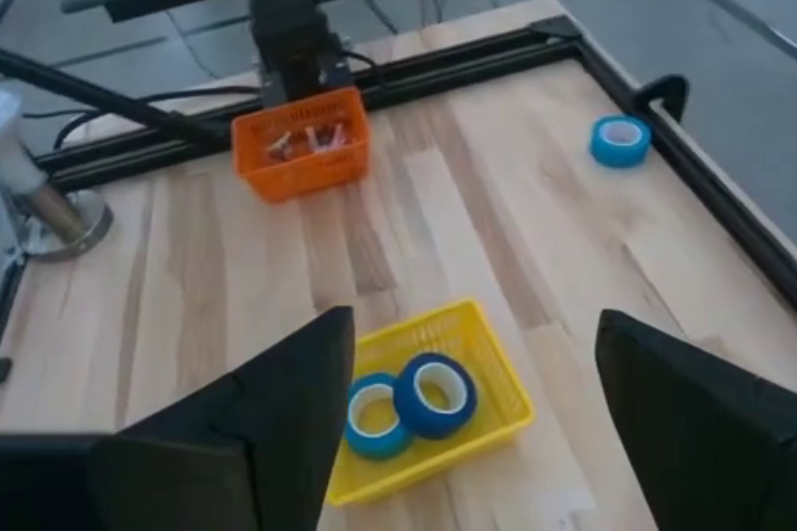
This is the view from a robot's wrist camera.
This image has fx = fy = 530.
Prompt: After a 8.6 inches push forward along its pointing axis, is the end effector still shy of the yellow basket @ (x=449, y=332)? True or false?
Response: true

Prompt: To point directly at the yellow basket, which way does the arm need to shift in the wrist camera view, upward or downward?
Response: That's a move down.

